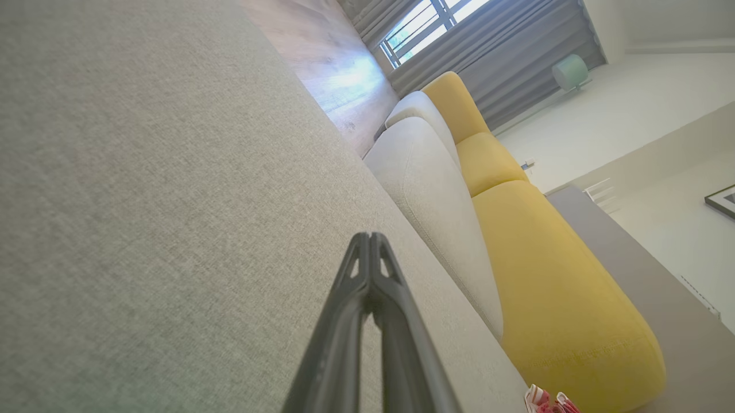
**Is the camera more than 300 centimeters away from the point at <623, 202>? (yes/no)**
No

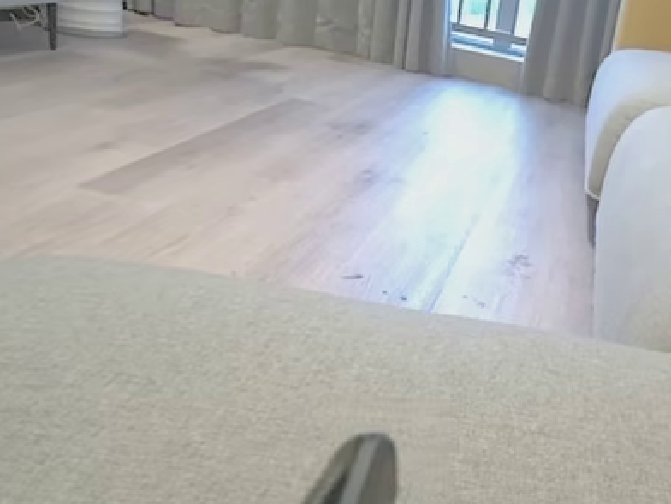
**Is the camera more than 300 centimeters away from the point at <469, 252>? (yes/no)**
No

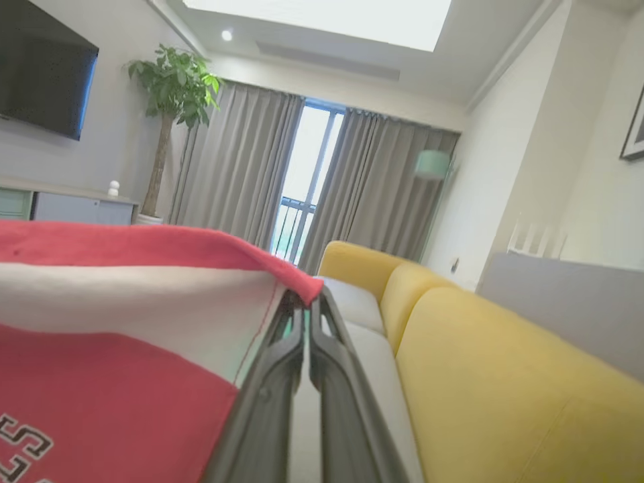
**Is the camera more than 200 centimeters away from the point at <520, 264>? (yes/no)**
No

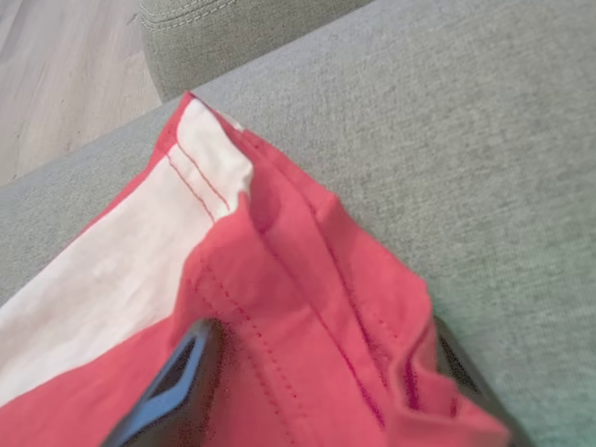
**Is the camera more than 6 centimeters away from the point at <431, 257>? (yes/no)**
Yes

